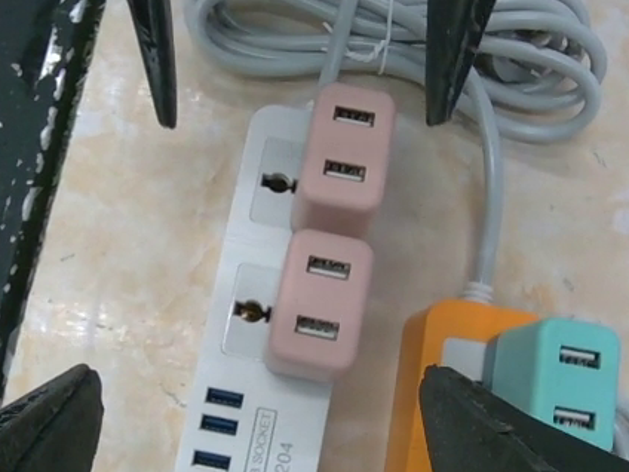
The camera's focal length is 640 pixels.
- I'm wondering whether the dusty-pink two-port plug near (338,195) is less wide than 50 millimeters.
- Yep.
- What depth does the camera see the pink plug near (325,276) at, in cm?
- 19 centimeters.
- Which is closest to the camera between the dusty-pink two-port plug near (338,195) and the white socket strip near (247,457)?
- The dusty-pink two-port plug.
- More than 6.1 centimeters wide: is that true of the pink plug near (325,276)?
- Nope.
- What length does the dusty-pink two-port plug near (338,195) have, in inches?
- 2 inches.
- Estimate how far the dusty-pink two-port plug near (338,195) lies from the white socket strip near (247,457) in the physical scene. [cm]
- 9 centimeters.
